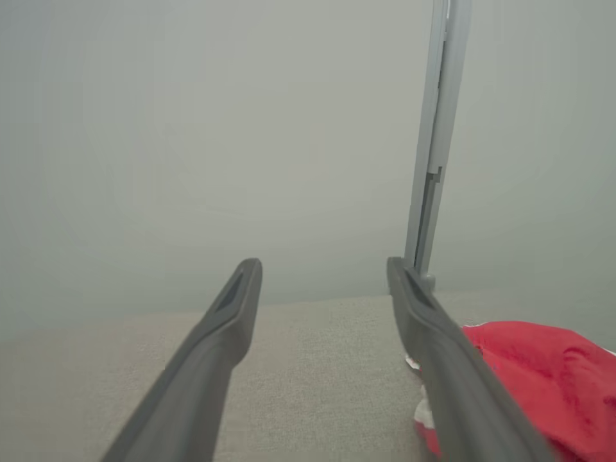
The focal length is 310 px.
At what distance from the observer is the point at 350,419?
0.250 meters

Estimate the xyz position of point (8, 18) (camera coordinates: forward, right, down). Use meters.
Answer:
(0.490, -0.457, -0.324)

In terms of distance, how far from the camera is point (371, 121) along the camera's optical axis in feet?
2.036

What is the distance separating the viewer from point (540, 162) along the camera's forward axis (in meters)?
0.687

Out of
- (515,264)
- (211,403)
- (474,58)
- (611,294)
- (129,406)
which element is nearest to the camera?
(211,403)

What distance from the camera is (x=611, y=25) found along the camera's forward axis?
591 millimetres

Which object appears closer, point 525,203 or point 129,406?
point 129,406

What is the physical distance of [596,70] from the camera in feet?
2.042

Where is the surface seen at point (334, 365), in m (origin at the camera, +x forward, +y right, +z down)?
(0.310, 0.026, 0.135)

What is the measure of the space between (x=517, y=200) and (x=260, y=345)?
2.260 feet

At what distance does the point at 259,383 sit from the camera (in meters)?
0.292

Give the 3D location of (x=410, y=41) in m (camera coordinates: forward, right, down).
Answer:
(0.579, 0.188, -0.350)

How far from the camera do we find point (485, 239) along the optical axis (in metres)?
0.747

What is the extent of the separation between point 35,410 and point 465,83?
79.3 centimetres

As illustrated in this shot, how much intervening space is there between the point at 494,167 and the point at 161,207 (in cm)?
70.4

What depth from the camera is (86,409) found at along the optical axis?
0.273 meters

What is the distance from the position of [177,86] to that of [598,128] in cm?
88.8

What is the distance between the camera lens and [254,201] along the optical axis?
2.108 feet

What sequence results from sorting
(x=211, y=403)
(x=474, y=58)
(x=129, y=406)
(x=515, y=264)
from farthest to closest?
(x=515, y=264) → (x=474, y=58) → (x=129, y=406) → (x=211, y=403)

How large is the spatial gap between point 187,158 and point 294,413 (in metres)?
0.491

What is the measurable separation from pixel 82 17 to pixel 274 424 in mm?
638

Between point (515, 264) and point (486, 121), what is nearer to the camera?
point (486, 121)

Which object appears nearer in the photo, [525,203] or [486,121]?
[486,121]
